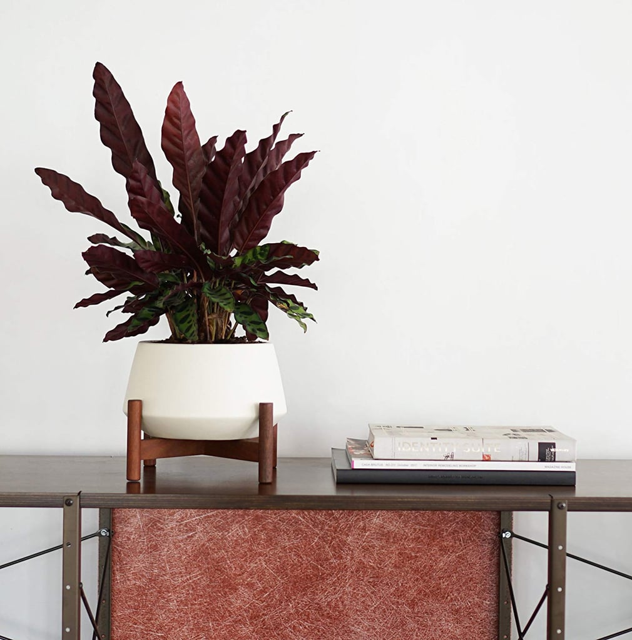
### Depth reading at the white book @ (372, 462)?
Around 1.29 m.

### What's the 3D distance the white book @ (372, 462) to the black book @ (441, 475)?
Somewhere around 0.09 m.

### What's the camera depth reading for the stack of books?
It's about 1.29 m away.

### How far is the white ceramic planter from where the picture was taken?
About 1.26 m.

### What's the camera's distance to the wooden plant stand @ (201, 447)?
1.32 m or so.

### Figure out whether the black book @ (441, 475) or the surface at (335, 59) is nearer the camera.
The black book @ (441, 475), by the look of it.

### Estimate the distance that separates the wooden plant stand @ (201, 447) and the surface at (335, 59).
Roughly 0.61 m.

